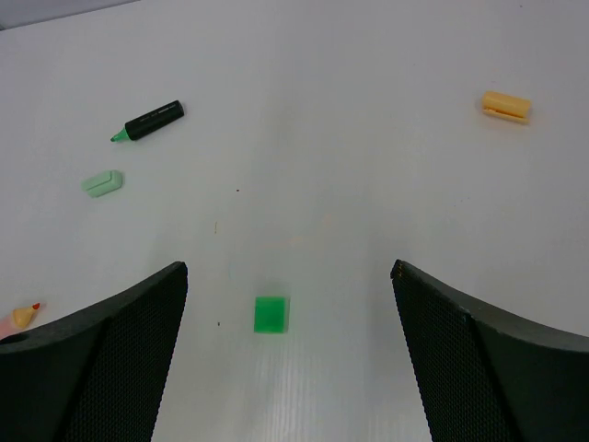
<question>sideways offset the green cap at (121,137) vs gripper
Report lengths in centimeters. Answer in a sentence.</question>
<answer>The side offset from the fingertips to the green cap at (121,137) works out to 21.1 cm to the left.</answer>
<question>I want to know how far the green cap at (121,137) is from the camera. Report lengths in centimeters. Answer in a sentence.</question>
<answer>The camera sees the green cap at (121,137) at a depth of 44.9 cm.</answer>
